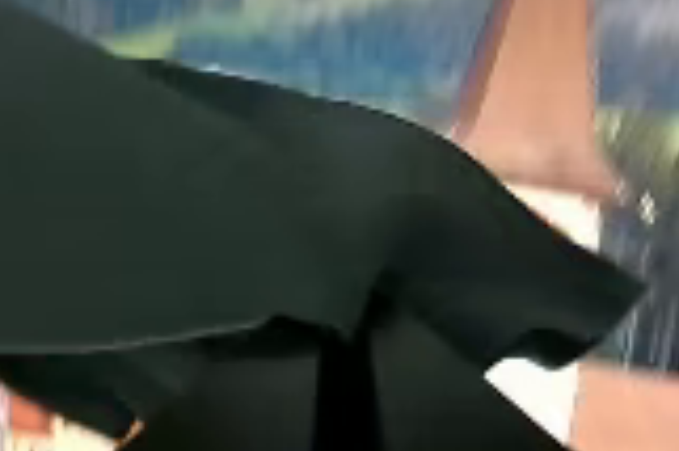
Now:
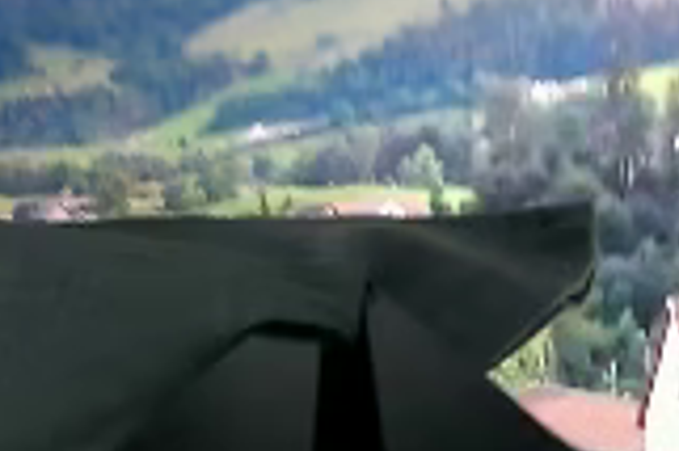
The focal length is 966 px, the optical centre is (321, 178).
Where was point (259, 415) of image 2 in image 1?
on the gripper
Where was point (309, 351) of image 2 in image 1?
on the gripper
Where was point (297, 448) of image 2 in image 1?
on the gripper
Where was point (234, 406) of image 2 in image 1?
on the gripper
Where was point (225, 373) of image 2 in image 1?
on the gripper
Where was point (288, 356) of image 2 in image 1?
on the gripper
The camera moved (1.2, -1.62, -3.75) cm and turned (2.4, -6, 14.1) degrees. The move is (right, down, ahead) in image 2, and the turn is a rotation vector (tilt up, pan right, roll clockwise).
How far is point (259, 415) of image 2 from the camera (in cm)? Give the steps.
Match in image 1: it moves with the camera, so can't triangulate
Depth ≈ 11.3 cm
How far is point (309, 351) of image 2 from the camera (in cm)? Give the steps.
Match in image 1: it moves with the camera, so can't triangulate
Depth ≈ 13.3 cm
